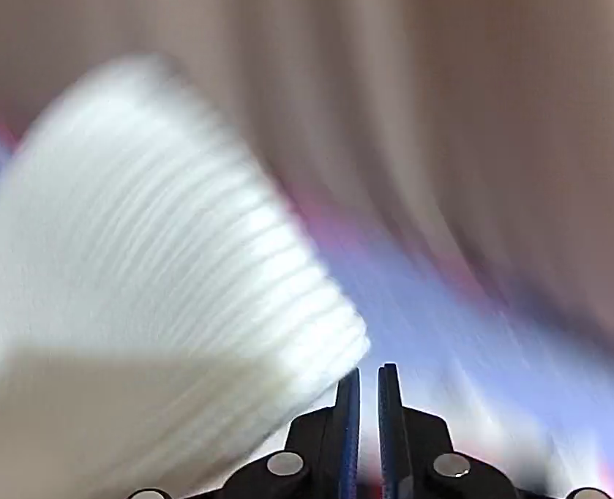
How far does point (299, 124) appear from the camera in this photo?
45.9 cm

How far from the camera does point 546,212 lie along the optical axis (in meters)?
0.416

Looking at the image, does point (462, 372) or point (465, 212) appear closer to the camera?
point (462, 372)

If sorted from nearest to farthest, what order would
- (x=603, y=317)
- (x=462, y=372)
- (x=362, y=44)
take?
(x=462, y=372), (x=362, y=44), (x=603, y=317)

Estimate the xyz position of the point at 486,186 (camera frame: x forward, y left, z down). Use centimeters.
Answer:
(43.2, -18.2, -6.5)

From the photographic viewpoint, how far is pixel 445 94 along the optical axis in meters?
0.381

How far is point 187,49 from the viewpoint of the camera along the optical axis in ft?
1.336

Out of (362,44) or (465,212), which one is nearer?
(362,44)

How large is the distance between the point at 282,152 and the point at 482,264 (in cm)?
24.2

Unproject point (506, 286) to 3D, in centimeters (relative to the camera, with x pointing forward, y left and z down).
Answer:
(42.7, -20.2, 3.8)

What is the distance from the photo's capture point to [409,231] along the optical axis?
1.447 ft

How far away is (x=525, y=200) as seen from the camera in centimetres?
42.0

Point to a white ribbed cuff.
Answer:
[135, 297]

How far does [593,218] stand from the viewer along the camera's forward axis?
1.272 ft

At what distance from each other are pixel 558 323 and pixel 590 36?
0.287 metres

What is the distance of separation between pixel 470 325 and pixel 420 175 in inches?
6.65

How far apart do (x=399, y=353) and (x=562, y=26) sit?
0.954 feet

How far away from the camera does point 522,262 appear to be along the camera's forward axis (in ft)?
1.525
